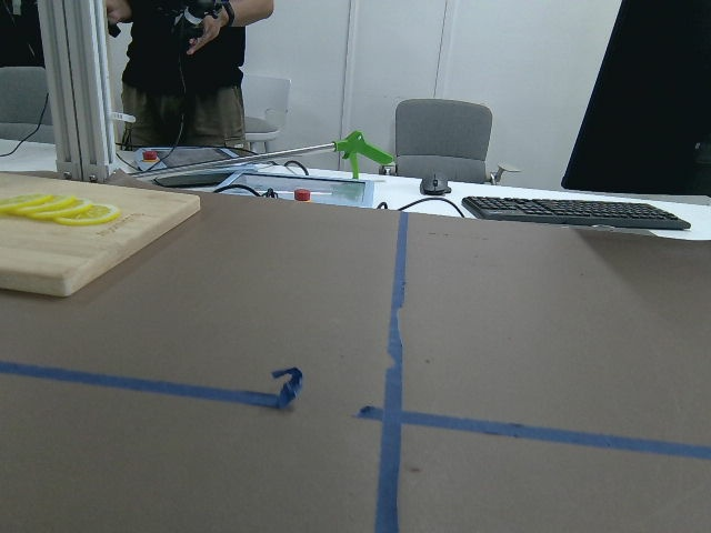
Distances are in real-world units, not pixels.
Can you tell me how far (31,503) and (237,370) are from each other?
0.396 feet

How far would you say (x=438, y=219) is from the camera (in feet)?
2.05

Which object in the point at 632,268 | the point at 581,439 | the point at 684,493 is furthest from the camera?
the point at 632,268

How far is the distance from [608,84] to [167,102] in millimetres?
1324

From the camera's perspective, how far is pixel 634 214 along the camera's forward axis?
106.4 centimetres

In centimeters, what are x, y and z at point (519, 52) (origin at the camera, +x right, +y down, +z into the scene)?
(73.5, -95.9, 231.9)

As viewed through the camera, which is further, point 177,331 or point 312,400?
point 177,331

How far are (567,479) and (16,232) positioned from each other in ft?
1.48

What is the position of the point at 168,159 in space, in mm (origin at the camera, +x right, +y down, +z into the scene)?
(-423, -237, 1155)

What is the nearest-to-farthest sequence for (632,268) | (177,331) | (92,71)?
(177,331)
(632,268)
(92,71)

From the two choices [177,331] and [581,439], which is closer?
[581,439]

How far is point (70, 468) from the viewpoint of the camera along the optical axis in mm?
228

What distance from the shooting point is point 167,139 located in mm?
1616

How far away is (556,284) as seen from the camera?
0.47 meters

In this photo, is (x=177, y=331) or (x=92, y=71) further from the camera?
(x=92, y=71)

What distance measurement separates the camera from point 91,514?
0.21m

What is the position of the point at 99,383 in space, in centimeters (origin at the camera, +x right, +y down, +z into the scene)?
(-14.2, 6.6, 28.4)

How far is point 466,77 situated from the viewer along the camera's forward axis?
2372 mm

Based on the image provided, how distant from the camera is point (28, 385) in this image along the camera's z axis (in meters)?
0.28

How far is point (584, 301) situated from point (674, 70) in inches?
15.11

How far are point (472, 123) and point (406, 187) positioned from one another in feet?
4.04

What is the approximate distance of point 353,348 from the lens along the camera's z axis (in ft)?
1.11

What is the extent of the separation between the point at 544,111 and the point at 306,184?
1.77 m
